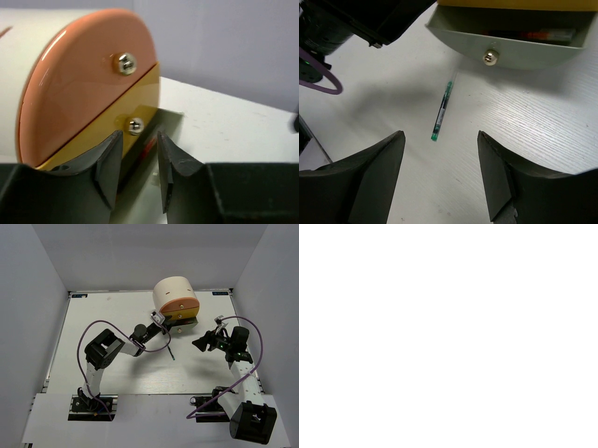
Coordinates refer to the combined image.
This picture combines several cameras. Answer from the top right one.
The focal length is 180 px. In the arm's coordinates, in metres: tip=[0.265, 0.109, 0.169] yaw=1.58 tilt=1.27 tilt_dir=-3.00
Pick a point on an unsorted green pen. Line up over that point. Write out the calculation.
Unsorted green pen: pixel (442, 109)
Where the gripper would land: (484, 158)
Error right in the image ~ -0.070 m
Error up in the image ~ 0.090 m
Image right, in the arm's axes = (cos(yaw), sin(yaw)) = (cos(1.58), sin(1.58)) = (-0.009, 1.000)
Image up, in the arm's axes = (-sin(yaw), cos(yaw)) = (-1.000, -0.009)
Move = error right * image right + error up * image up = -0.070 * (-0.009, 1.000) + 0.090 * (-1.000, -0.009) = (-0.089, -0.071) m
Target = tip + move = (0.265, 0.109) + (-0.089, -0.071) = (0.176, 0.038) m
Distance to move = sqrt((-0.089)**2 + (-0.071)**2) = 0.114 m
Lined up before the move (within 0.02 m)? 0.114 >= 0.02, so no
